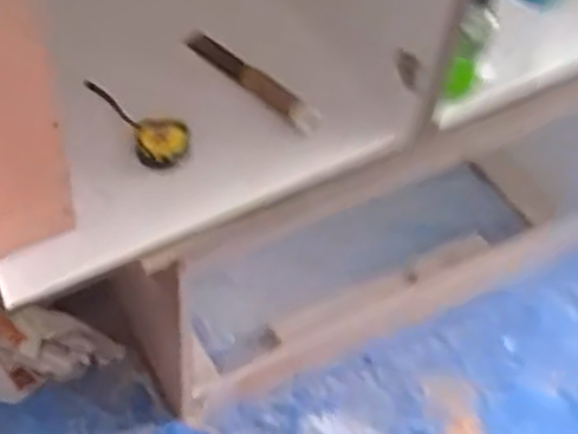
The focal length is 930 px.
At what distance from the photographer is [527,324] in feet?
5.818

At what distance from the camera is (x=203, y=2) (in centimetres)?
136.2

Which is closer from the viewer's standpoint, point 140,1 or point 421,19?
point 421,19

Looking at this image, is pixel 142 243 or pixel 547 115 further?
pixel 547 115

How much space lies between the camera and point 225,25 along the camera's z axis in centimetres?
136.8

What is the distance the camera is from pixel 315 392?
162.1 cm

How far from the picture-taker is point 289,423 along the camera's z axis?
5.209 feet

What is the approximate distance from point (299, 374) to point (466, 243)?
1.479 ft

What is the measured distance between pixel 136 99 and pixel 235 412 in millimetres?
568

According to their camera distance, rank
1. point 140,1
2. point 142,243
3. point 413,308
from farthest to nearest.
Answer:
point 413,308 → point 140,1 → point 142,243

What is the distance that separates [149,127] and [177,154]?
2.02 inches

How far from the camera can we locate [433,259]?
6.025 ft

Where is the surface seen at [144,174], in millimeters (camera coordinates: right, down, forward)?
(-191, -56, 1225)

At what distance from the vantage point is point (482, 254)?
1821mm

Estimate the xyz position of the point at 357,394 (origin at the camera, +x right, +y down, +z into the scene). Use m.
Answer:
(0.118, 0.310, 1.636)

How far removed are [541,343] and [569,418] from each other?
0.542 feet

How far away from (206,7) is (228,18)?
0.036 m

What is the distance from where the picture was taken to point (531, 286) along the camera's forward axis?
1.812 m

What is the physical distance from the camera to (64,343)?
1.388m

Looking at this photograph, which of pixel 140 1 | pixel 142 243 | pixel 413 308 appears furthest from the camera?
pixel 413 308

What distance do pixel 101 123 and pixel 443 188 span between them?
2.821 feet

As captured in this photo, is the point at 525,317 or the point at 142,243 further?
the point at 525,317

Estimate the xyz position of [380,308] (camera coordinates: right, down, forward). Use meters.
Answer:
(0.164, 0.168, 1.736)
